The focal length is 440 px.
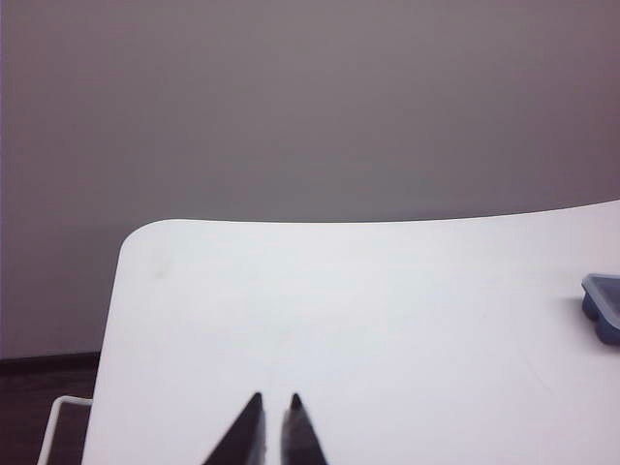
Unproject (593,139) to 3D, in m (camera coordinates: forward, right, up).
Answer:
(0.939, 0.584, 0.199)

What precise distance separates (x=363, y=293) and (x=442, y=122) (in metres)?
0.54

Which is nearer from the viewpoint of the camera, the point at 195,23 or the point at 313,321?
the point at 313,321

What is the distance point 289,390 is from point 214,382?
0.05 meters

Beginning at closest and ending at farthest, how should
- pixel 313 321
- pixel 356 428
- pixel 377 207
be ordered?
pixel 356 428 < pixel 313 321 < pixel 377 207

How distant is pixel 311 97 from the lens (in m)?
0.75

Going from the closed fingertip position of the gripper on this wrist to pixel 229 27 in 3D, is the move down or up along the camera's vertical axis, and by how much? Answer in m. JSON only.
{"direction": "up", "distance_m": 0.344}

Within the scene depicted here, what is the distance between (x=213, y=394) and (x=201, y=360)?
30 mm

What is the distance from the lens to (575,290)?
0.45 metres

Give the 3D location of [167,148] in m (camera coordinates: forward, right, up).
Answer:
(0.754, -0.258, 0.145)

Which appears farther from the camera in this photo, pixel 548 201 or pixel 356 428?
pixel 548 201

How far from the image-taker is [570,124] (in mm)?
900

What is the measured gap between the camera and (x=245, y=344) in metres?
0.34

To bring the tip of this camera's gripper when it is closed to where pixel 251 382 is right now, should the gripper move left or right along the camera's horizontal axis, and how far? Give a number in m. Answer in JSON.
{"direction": "left", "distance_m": 0.039}

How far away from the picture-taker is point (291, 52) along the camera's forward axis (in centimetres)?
69.8

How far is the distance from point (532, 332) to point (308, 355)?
20.4 centimetres

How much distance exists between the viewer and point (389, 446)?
11.51 inches

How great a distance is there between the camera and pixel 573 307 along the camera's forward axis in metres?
0.43

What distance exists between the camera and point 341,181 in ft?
2.86

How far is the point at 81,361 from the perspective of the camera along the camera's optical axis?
102.9 cm

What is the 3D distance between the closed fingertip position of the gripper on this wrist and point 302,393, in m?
0.23

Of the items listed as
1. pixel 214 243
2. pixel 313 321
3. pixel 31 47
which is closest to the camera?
pixel 313 321

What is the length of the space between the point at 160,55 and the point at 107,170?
22.3cm

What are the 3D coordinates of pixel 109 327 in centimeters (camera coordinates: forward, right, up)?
(34.0, -16.0, -7.3)

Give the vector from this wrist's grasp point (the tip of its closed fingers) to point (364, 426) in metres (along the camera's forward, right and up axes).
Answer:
(0.205, 0.041, -0.093)

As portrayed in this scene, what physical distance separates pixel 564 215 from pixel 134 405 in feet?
1.73

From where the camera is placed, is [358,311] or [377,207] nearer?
[358,311]
